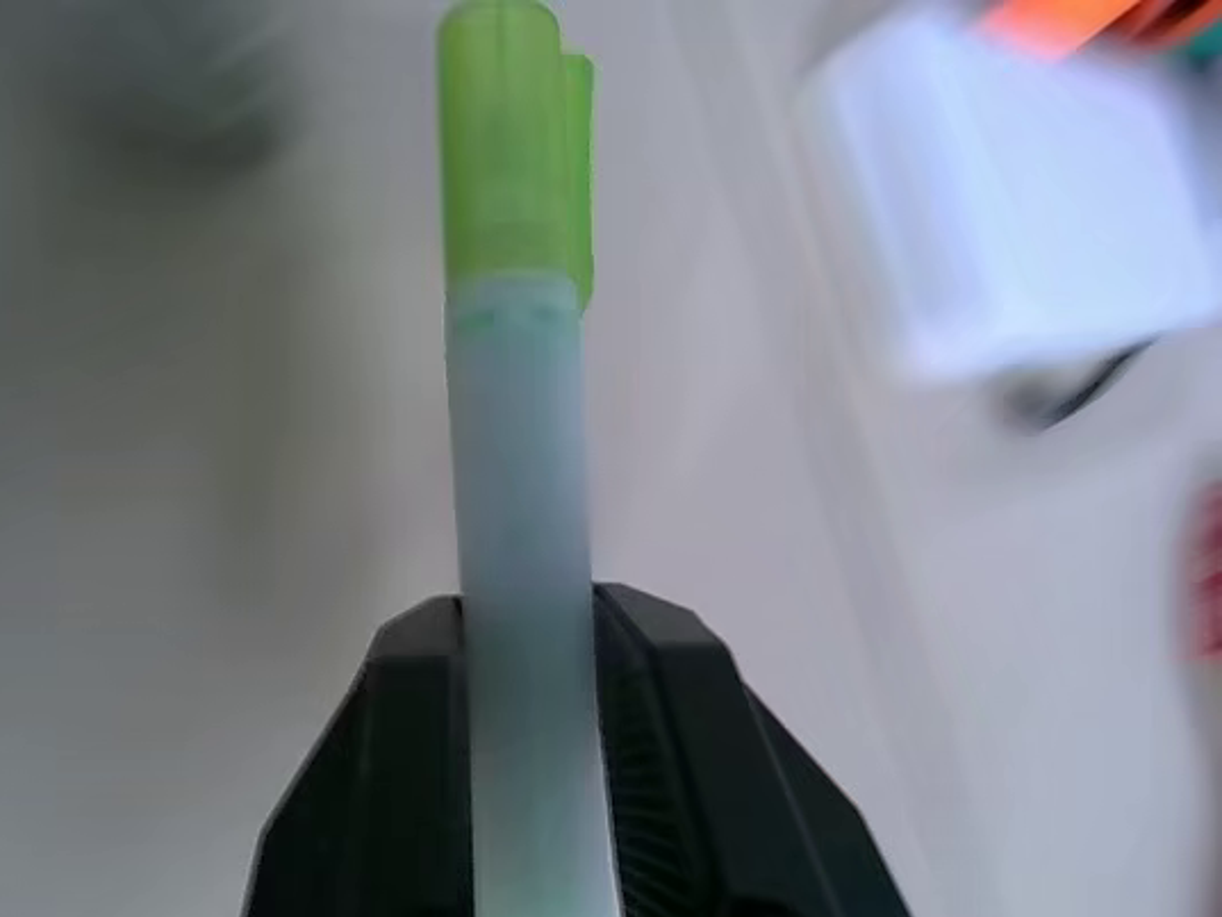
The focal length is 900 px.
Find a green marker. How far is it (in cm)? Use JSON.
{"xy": [517, 476], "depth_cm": 9.2}
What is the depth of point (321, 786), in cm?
6.7
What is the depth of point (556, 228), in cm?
9.2
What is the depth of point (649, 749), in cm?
7.0
